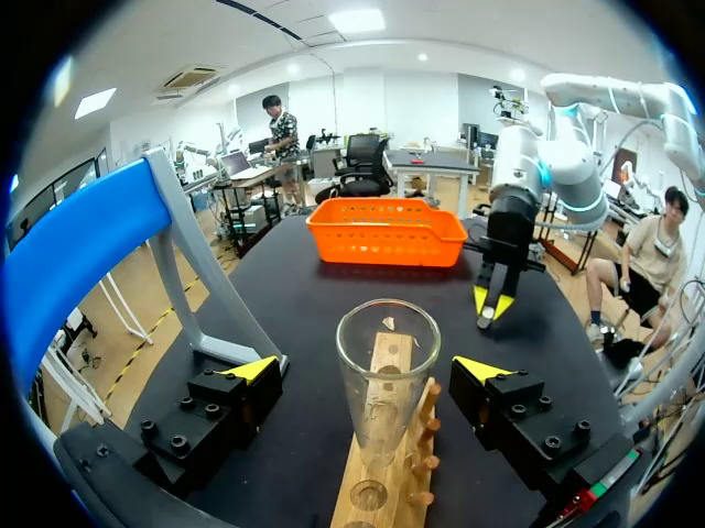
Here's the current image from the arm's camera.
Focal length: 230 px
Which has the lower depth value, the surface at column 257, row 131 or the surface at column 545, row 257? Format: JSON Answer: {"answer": "surface at column 545, row 257"}
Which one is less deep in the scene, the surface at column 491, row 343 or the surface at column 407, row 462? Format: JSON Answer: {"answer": "surface at column 407, row 462"}
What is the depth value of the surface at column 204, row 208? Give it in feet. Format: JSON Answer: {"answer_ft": 12.5}
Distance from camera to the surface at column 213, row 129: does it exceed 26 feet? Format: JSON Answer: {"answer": false}
